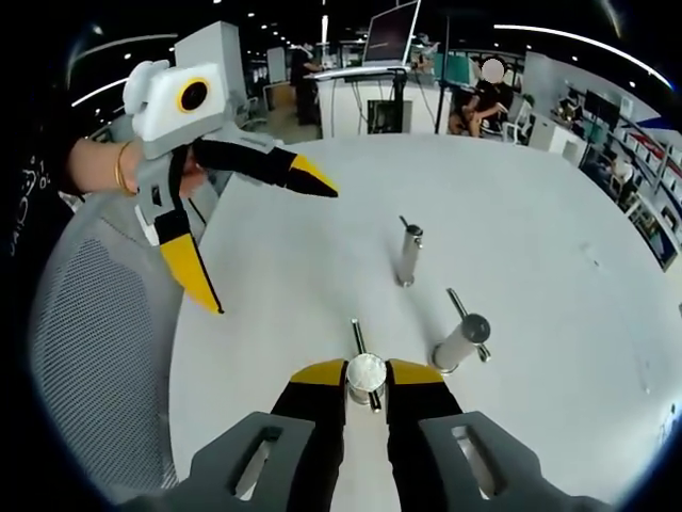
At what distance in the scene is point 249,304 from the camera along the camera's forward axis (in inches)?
7.72

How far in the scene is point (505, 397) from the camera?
0.127m

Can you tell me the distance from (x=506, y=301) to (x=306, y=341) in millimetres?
194

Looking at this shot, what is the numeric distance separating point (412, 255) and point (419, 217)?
115mm

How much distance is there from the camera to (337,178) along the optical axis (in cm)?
33.9

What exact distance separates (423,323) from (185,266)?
185 millimetres

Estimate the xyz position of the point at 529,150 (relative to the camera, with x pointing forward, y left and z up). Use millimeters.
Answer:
(519, -584, 365)

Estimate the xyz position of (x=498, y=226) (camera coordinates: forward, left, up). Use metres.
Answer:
(0.260, -0.195, 0.045)

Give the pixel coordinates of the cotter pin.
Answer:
[359, 339]

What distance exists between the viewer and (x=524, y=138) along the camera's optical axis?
7.262 feet

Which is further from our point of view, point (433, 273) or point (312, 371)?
point (433, 273)

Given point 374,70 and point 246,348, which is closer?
point 246,348

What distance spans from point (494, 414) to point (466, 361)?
2.18 inches

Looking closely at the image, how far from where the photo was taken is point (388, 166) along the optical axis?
1.193ft

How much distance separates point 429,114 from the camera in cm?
161.8

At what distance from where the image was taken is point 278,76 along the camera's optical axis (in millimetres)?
3075

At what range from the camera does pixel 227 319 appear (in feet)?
0.606

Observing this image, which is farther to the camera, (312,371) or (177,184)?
(177,184)
